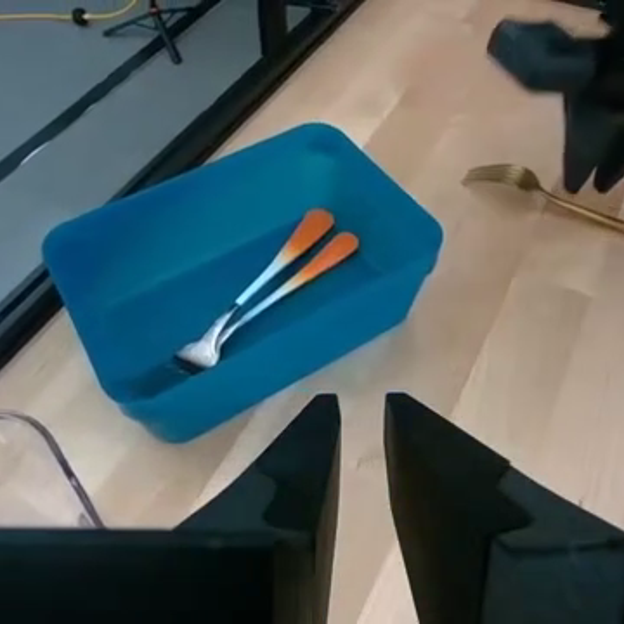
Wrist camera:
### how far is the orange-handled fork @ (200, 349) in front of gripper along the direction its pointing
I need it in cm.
18.1 cm

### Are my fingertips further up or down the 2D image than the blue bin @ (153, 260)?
down

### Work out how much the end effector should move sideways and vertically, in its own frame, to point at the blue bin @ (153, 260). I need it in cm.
10.8 cm left / 3.2 cm down

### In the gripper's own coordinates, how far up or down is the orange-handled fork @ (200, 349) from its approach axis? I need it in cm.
6.4 cm down

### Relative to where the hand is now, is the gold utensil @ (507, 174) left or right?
right

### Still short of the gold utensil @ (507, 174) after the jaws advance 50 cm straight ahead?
no

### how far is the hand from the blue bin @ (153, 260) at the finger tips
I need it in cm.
27.3 cm

